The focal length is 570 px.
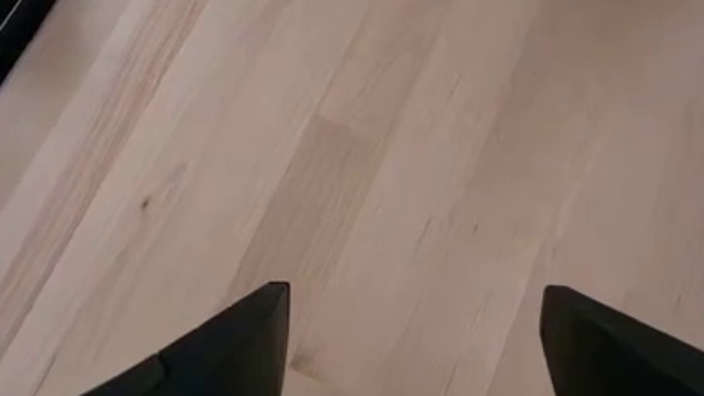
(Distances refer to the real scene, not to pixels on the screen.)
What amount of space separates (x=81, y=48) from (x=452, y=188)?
0.790 ft

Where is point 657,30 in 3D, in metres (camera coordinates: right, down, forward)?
(0.174, -0.095, 0.320)

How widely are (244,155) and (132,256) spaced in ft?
0.27

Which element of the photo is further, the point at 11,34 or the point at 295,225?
the point at 11,34

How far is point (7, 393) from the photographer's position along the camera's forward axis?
295 millimetres

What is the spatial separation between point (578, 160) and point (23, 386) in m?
0.32

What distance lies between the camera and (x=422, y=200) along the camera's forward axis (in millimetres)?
304

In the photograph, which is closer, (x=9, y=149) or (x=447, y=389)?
(x=447, y=389)

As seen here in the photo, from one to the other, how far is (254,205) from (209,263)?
3.9 cm

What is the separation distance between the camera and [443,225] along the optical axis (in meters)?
0.30

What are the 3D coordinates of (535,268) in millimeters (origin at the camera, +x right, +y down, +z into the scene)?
(94, 36, 287)

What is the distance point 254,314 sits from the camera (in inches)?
3.49

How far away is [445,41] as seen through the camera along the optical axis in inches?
13.01

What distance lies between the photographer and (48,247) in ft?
1.04

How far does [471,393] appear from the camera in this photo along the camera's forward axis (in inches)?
10.73

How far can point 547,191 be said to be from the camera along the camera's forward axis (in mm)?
299

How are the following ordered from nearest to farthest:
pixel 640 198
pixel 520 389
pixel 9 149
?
pixel 520 389 < pixel 640 198 < pixel 9 149

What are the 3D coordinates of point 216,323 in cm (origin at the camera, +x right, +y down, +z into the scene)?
(-2.0, 1.9, 8.6)

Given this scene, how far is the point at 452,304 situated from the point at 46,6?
309 mm

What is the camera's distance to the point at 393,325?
286 mm

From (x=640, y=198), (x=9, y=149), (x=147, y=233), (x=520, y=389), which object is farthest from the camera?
(x=9, y=149)

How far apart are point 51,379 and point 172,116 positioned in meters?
0.15

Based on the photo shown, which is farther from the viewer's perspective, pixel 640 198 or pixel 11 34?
pixel 11 34
